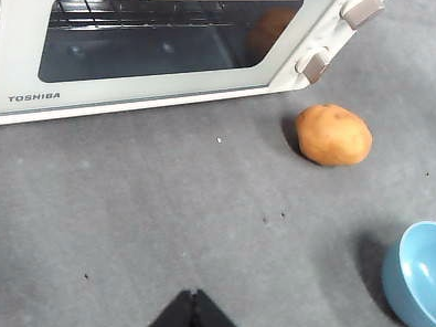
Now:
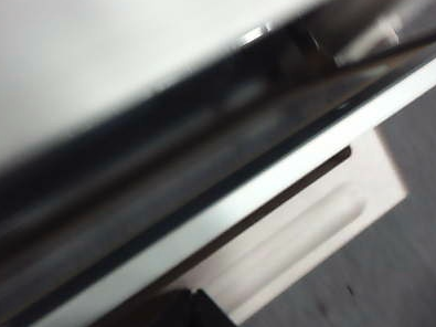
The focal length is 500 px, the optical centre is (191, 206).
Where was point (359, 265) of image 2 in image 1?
[287, 198]
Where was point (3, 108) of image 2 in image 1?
out of view
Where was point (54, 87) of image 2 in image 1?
out of view
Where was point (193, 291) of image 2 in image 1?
on the gripper
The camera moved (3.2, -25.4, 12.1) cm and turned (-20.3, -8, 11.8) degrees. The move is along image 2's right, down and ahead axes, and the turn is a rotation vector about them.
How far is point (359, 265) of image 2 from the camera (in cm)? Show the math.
In image 1: (287, 198)
Lens distortion: small
Corrected for the turn = (287, 198) rotated by (20.3, 8, -11.8) degrees = (349, -22)
Parallax in y = -22 - 265 = -287 px
Pixels from centre = -22 - 206 = -228 px
Depth = (focal length · move down - pixels from centre · move ahead) / parallax = (500 · (-25.4) - (-228) · 12.1) / (-287) = (-12700 - (-2758.8)) / (-287) = -9941.2 / (-287) = 34.6 cm
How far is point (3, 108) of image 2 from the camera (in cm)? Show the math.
In image 1: out of view, so can't triangulate
Depth ≈ 11.6 cm
